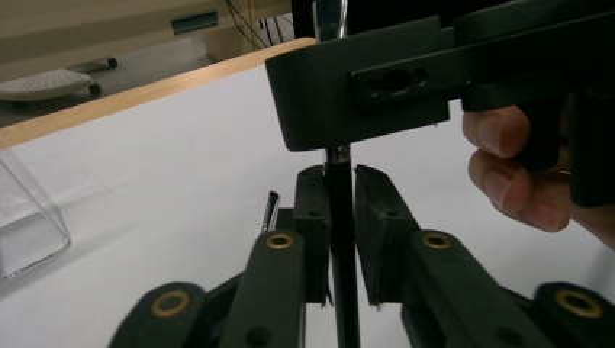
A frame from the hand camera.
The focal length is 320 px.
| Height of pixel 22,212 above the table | 47 mm |
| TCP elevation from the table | 120 mm |
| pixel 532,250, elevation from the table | 0 mm |
